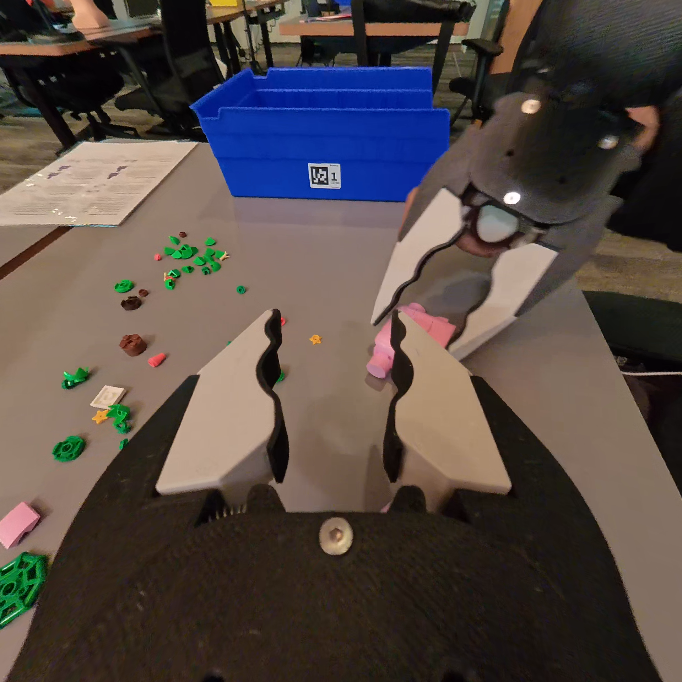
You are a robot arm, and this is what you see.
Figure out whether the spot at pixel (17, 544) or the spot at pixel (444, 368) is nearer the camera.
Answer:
The spot at pixel (444, 368) is in front.
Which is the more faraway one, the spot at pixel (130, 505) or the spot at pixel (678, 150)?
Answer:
It's the spot at pixel (678, 150).
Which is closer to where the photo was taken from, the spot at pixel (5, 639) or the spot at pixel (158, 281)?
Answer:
Closer: the spot at pixel (5, 639)
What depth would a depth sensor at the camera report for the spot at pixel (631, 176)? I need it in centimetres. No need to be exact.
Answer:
Roughly 20 cm from the viewpoint.
